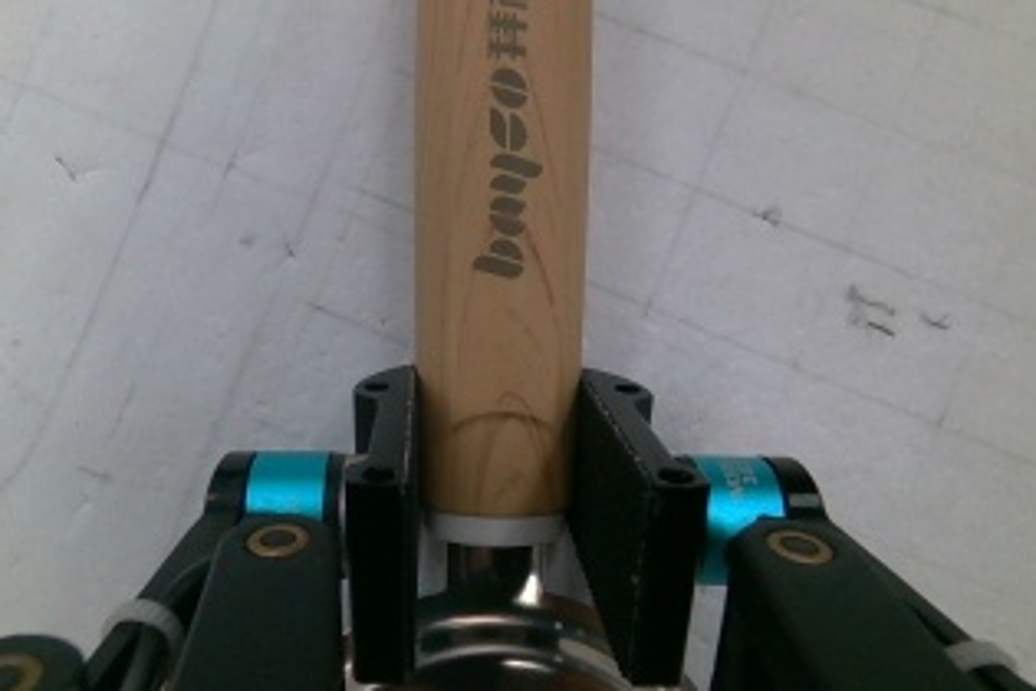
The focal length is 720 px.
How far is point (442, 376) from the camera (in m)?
0.08
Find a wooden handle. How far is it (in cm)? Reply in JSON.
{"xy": [501, 47], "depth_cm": 7.7}
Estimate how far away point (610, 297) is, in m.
0.11
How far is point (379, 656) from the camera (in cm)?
7.8
